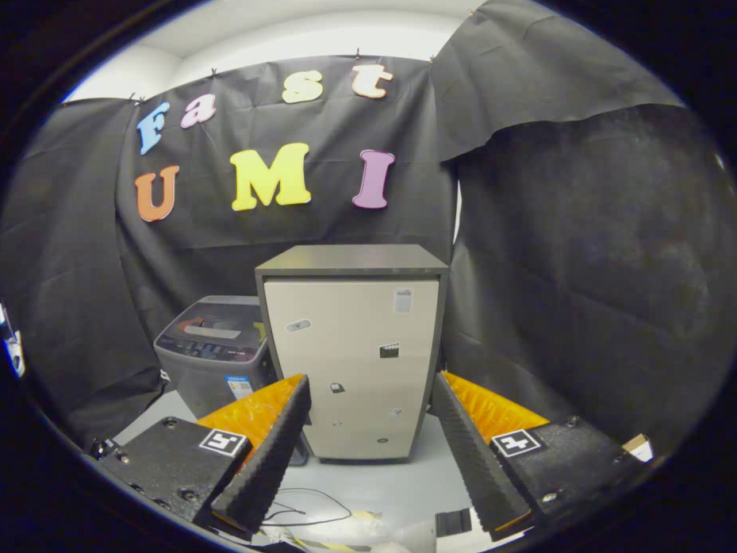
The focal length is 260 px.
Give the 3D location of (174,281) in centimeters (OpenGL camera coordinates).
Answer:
(-102.1, -2.8, -105.0)

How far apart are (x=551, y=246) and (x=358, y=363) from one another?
615 mm

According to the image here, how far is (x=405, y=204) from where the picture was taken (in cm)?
104.3

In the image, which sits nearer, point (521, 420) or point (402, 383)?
point (521, 420)

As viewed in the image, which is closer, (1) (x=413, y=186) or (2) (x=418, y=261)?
(2) (x=418, y=261)

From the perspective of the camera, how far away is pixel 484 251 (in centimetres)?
88.6

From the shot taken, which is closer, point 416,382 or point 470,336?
point 416,382

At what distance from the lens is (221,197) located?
97.0 centimetres

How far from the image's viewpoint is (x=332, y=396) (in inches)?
22.30

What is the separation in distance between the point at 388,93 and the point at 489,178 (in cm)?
68.3

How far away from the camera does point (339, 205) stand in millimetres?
1043

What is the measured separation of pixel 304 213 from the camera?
40.86 inches

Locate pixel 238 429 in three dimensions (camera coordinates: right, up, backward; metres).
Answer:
(-0.059, -0.078, -0.082)

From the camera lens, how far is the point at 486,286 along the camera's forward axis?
89.5 cm

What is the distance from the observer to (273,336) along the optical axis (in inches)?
20.69

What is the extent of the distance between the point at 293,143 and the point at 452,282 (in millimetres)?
996

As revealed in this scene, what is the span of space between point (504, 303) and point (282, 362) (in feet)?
2.416
